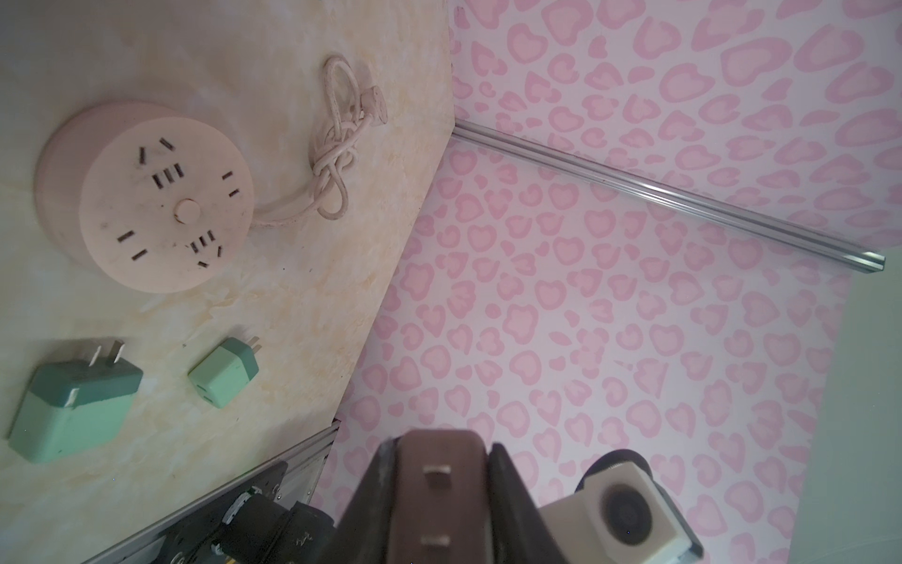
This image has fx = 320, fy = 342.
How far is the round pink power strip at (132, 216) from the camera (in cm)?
15.9
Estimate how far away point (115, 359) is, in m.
0.197
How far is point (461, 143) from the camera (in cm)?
80.5
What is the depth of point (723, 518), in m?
0.620
